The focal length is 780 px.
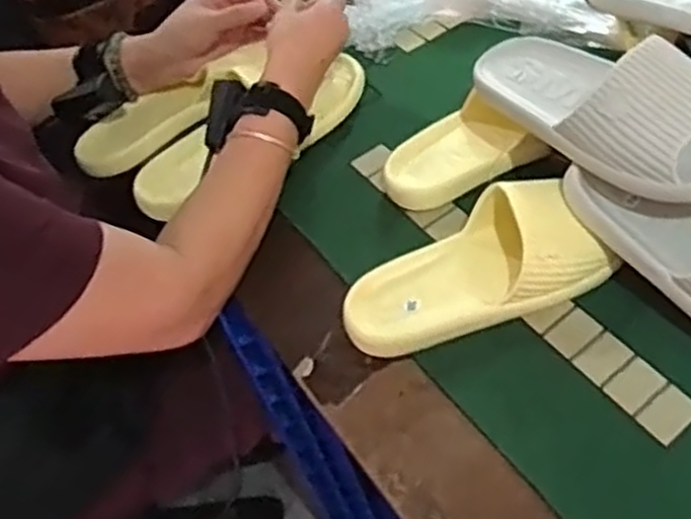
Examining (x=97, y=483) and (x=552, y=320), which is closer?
(x=552, y=320)

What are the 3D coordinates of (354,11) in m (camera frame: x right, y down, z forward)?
(0.010, -0.283, 0.877)

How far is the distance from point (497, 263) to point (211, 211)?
0.24 m

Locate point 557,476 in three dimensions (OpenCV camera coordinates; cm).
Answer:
(14.2, 14.3, 52.8)

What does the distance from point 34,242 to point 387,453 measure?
0.27 meters

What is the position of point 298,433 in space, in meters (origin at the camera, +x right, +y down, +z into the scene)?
(-0.044, 0.177, 0.866)

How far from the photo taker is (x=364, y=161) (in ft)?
2.49

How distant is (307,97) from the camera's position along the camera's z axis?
2.459 ft

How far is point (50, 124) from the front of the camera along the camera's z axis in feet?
2.79

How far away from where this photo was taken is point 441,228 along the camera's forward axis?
0.69 m

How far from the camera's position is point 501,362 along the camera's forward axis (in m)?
0.59

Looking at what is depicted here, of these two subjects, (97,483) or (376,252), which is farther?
(97,483)

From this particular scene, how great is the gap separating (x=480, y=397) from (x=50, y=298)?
30.6cm

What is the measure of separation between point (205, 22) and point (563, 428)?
0.55 m

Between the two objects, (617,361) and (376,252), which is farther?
(376,252)

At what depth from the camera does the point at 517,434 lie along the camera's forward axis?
55.6 centimetres

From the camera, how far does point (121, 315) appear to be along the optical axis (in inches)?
24.97

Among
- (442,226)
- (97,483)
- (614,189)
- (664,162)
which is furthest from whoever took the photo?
(97,483)

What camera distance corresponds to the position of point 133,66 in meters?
0.84

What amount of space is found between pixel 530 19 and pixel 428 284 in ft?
1.20

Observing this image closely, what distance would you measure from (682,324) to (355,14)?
0.51 m

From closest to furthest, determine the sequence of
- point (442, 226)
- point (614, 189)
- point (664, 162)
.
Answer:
point (664, 162) → point (614, 189) → point (442, 226)

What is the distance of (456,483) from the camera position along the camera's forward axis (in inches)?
21.52
